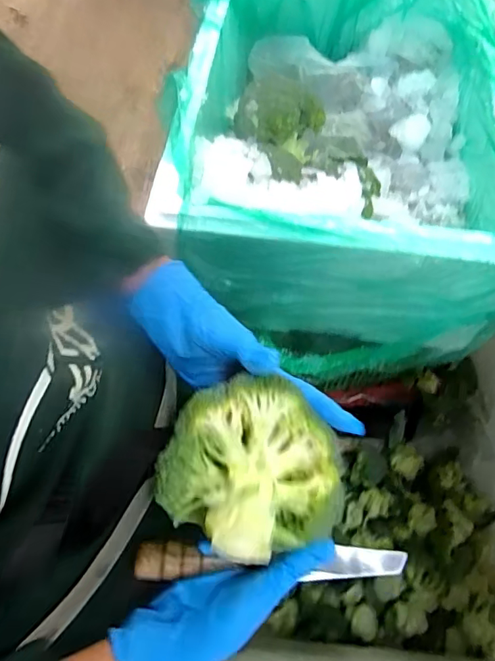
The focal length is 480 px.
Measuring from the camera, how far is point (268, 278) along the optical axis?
0.56 m

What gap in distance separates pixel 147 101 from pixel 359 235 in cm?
167.6

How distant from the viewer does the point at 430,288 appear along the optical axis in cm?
52.0

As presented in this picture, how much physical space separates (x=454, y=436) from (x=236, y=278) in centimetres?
53.6

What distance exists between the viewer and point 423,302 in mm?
552

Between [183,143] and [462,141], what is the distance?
15.42 inches

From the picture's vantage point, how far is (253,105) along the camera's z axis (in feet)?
1.92

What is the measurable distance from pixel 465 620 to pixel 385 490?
212 millimetres

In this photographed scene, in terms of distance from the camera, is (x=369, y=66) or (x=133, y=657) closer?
(x=133, y=657)

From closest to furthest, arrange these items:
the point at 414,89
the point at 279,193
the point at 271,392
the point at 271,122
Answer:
the point at 271,392 → the point at 279,193 → the point at 271,122 → the point at 414,89

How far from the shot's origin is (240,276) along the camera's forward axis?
57.5cm

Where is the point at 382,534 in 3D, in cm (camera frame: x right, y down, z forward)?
(23.5, 34.3, 86.9)

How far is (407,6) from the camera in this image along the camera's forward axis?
64.7 centimetres

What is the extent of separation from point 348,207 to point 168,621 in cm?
38.7

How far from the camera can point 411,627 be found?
2.557 ft

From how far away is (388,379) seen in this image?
0.94 meters

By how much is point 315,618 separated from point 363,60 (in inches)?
36.40

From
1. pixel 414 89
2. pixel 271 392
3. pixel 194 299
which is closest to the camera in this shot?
pixel 271 392

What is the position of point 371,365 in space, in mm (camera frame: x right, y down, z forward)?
(171, 45, 662)

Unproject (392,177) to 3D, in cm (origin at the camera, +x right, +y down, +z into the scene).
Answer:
(20.7, -21.8, 64.9)

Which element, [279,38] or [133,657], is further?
[279,38]

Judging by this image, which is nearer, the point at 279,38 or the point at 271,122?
the point at 271,122

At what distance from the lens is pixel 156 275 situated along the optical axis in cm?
39.0
